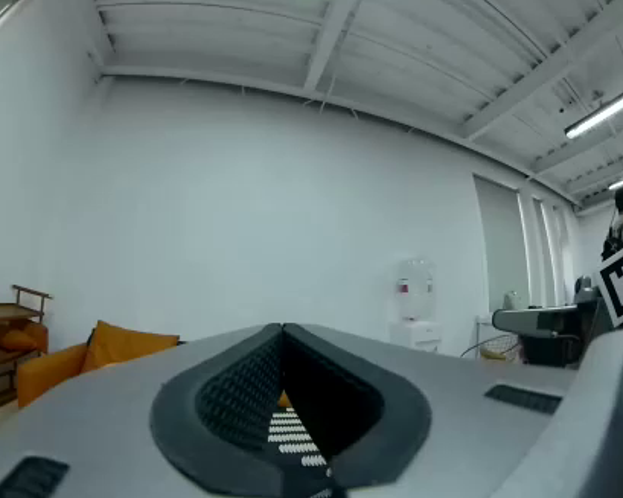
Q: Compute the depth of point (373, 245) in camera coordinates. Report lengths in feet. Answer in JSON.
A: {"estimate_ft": 5.8}
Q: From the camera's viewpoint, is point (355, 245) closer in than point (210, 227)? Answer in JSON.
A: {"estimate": false}
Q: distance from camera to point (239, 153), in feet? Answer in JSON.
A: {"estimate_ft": 5.0}
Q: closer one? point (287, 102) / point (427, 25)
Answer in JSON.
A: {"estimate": "point (427, 25)"}
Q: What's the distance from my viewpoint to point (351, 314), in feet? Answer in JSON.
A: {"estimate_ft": 5.3}
